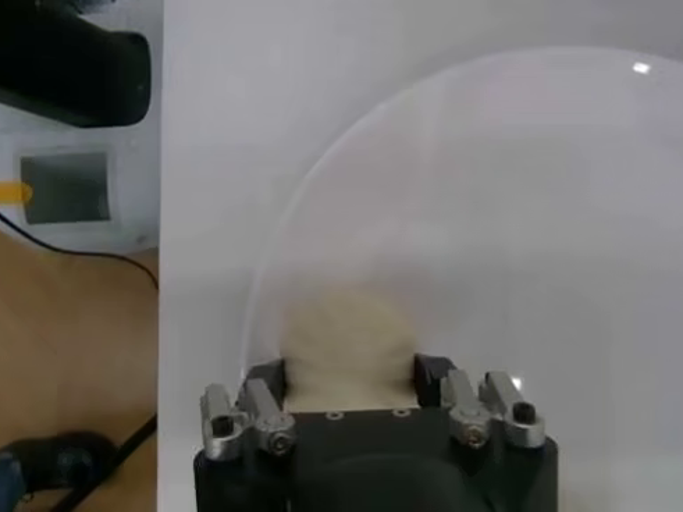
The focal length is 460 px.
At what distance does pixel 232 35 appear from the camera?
268 millimetres

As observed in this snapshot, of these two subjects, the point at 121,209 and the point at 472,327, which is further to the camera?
the point at 121,209

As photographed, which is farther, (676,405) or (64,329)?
(64,329)

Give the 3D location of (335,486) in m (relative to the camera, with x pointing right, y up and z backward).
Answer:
(-0.002, -0.063, -0.124)

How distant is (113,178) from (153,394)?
47.3 cm

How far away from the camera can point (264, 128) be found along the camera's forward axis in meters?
0.26

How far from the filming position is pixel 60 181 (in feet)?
2.56

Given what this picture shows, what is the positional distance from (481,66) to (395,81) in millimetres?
47

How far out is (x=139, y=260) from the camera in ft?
3.25

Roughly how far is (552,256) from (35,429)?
3.786 feet

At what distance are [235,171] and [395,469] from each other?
186mm

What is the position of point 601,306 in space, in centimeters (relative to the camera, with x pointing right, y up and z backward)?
(13.5, -2.6, -24.0)

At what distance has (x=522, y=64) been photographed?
0.795ft

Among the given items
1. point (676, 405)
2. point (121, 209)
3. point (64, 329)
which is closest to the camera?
point (676, 405)

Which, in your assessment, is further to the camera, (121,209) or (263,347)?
(121,209)

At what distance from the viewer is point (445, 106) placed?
0.24 m

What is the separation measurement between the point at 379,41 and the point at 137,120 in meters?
0.65

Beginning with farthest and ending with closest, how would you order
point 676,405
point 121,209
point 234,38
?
point 121,209 → point 234,38 → point 676,405

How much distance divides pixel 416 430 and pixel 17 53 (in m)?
0.76

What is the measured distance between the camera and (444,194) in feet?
0.81

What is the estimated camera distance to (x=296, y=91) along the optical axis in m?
0.26

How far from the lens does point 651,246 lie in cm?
24.1

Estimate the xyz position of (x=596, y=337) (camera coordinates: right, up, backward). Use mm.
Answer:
(132, -42, -240)
